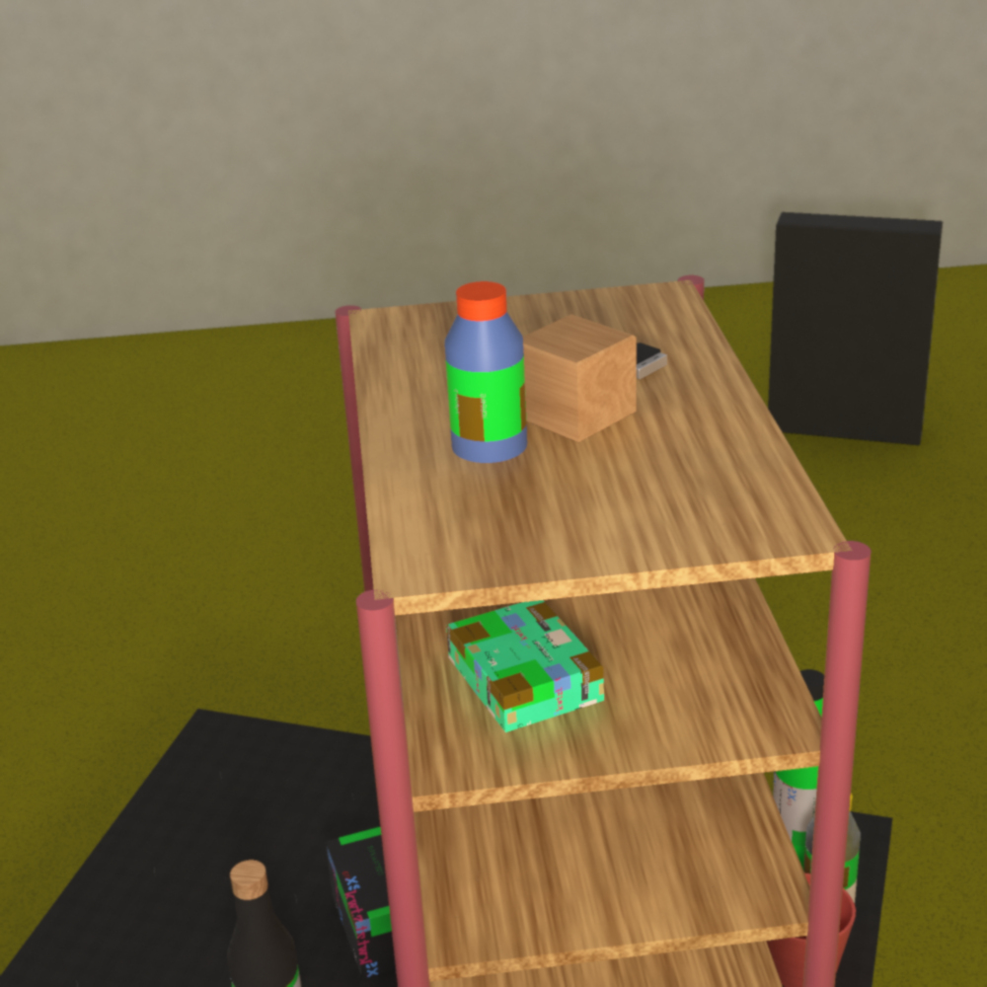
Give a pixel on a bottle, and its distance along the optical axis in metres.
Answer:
(486,377), 0.950 metres

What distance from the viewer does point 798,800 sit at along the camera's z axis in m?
1.598

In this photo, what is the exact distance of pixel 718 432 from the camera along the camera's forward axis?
999 mm

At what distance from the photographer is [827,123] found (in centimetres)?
443.4

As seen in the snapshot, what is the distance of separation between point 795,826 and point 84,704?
5.836ft

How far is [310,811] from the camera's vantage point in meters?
1.769

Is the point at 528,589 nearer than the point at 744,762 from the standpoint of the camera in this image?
Yes

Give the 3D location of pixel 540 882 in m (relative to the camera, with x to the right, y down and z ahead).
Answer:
(0.031, 0.259, 1.052)

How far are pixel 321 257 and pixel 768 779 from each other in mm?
2303

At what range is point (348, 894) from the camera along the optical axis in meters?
1.547

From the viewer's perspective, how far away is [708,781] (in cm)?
113.3

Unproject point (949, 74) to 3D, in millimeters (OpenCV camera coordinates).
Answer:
(1267, -1163, 4398)

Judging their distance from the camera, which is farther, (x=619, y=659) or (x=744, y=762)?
(x=619, y=659)

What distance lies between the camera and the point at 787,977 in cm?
150.6

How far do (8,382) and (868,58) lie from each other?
8.235ft

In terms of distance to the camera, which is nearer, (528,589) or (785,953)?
(528,589)

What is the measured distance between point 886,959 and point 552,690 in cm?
161.7

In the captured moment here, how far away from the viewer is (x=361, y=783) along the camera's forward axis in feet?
5.928

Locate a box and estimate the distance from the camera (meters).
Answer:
(525, 663), 0.984 meters
